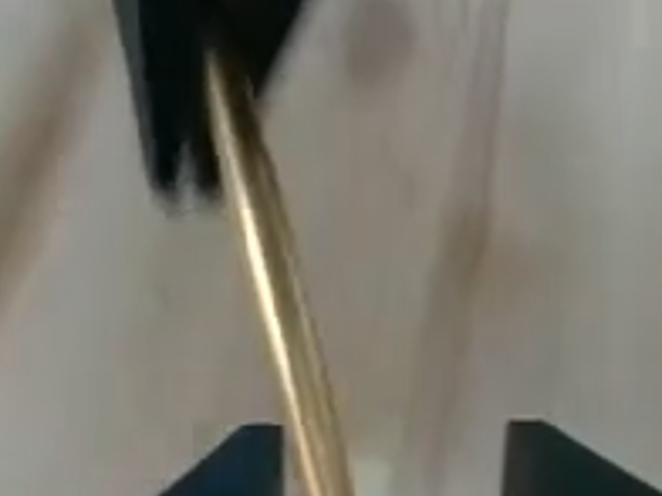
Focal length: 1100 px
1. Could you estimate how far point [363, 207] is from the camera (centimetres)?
Estimated at 23.8 centimetres.
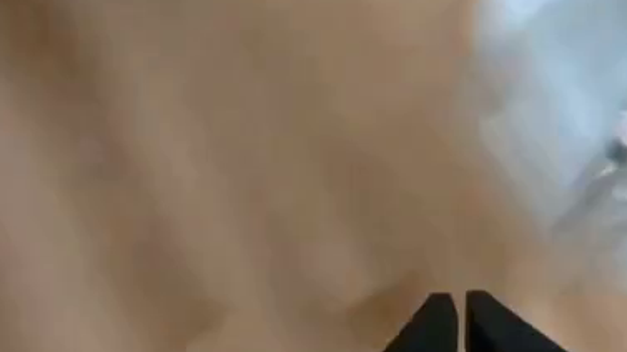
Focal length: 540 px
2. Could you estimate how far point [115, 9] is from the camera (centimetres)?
Estimated at 27.2 centimetres.
